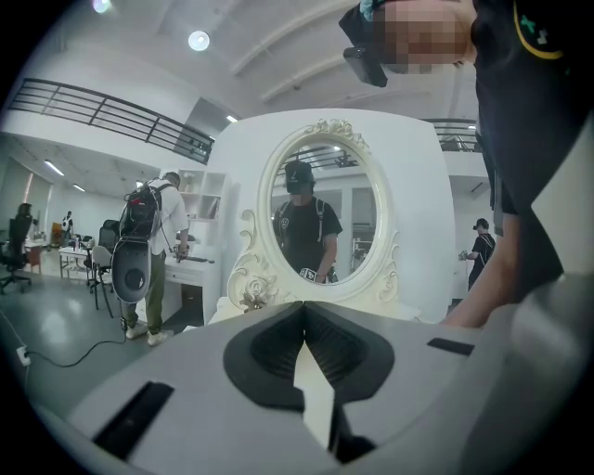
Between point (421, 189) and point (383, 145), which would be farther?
point (383, 145)

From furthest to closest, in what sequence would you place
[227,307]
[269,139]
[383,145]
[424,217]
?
[269,139]
[383,145]
[424,217]
[227,307]

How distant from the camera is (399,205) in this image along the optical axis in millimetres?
723

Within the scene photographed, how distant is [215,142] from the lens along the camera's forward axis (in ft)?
9.831

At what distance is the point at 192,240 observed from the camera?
2059 millimetres

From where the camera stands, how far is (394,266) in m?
0.527

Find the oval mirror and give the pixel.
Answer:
[325,218]

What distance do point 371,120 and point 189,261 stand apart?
2.350m

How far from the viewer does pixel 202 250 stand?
180.6cm

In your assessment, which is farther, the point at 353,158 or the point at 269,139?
the point at 269,139

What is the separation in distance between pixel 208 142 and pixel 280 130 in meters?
2.978

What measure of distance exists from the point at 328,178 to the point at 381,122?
92.7cm

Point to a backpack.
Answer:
[139,213]

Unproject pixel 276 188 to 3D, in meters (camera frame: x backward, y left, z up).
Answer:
(-0.424, 0.069, 0.147)

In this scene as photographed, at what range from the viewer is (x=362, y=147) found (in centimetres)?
50.9

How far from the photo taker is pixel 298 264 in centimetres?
46.6

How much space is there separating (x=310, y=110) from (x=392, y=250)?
171.9cm

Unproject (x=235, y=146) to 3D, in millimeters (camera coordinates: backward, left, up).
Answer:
(-2176, 1149, 1636)

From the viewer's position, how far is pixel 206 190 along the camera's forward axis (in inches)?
60.43
